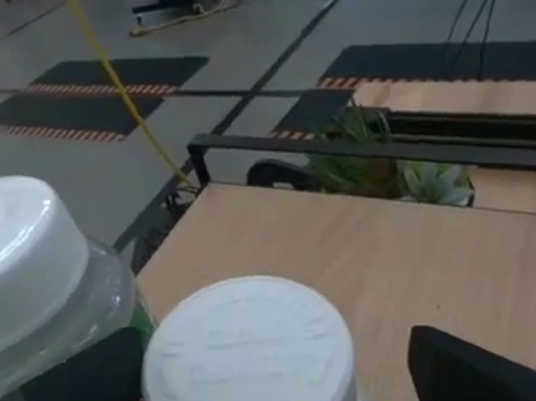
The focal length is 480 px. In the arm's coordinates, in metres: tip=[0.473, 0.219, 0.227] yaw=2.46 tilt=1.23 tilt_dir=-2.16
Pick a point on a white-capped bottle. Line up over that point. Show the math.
White-capped bottle: at (253, 372)
Spot straight below the gripper: (278, 350)
Offset right in the image ≈ -0.004 m
Offset up in the image ≈ -0.017 m
Image right, in the arm's axes = (cos(yaw), sin(yaw)) = (cos(2.46), sin(2.46)) = (-0.777, 0.630)
Image up, in the arm's axes = (-sin(yaw), cos(yaw)) = (-0.630, -0.777)
Move = offset right · image right + offset up · image up = -0.004 · (-0.777, 0.630) + (-0.017) · (-0.630, -0.777) = (0.014, 0.011) m
New position = tip + move = (0.473, 0.219) + (0.014, 0.011) = (0.487, 0.230) m
Length of the move = √(0.014² + 0.011²) = 0.018 m
Lined up to begin with (within 0.02 m)? 0.018 < 0.02, so yes
